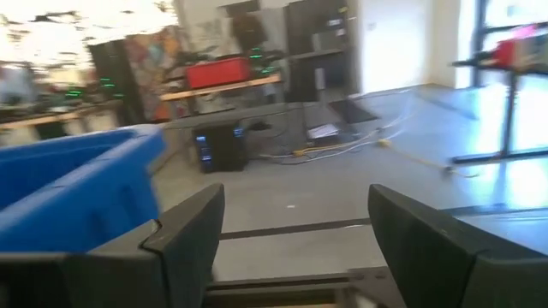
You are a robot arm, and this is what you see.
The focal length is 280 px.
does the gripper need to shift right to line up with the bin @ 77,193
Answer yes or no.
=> no
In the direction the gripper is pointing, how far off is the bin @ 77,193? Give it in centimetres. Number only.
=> 2.5
